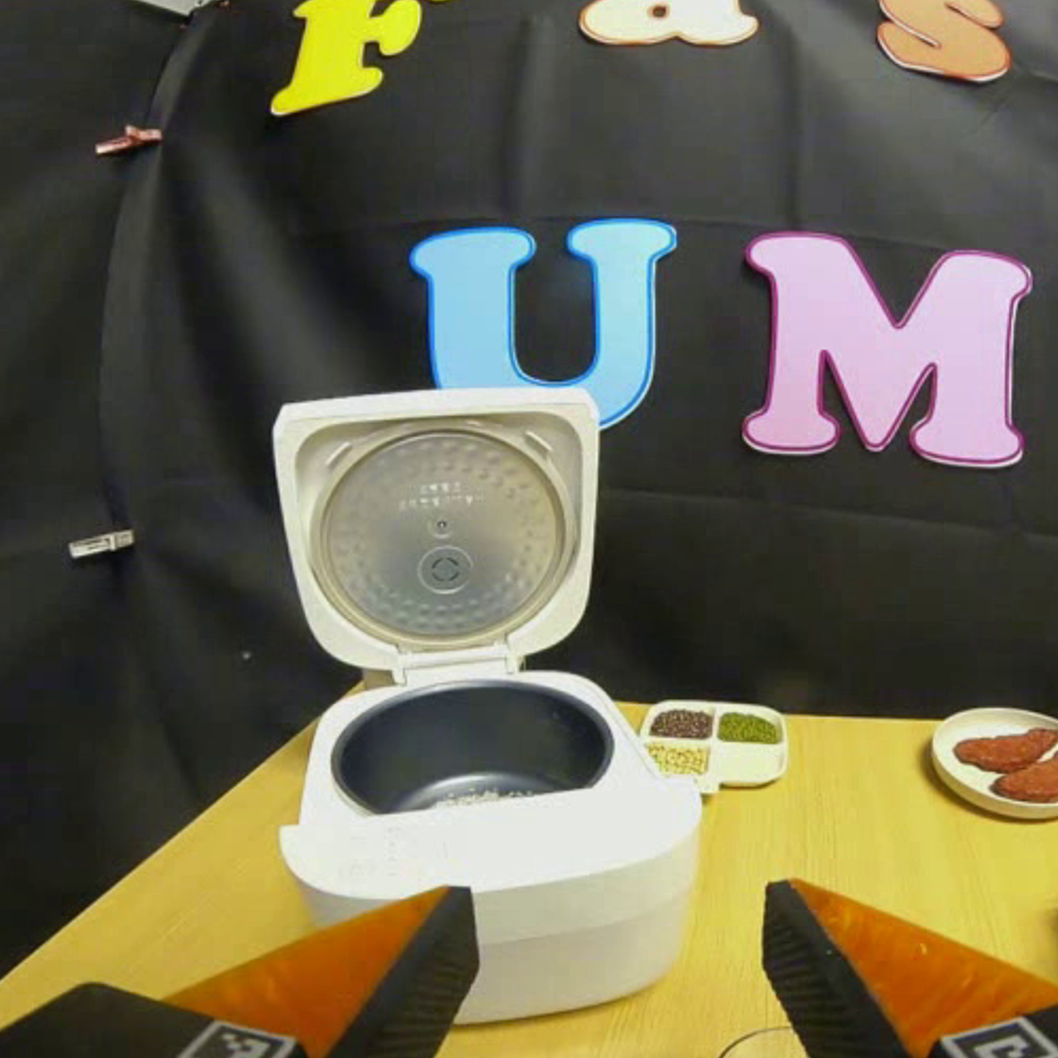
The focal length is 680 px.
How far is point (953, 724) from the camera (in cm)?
69.5
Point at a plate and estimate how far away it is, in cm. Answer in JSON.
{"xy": [986, 721], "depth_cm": 70.2}
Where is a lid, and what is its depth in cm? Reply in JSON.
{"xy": [429, 478], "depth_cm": 47.7}
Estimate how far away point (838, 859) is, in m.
0.520
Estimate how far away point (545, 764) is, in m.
0.544
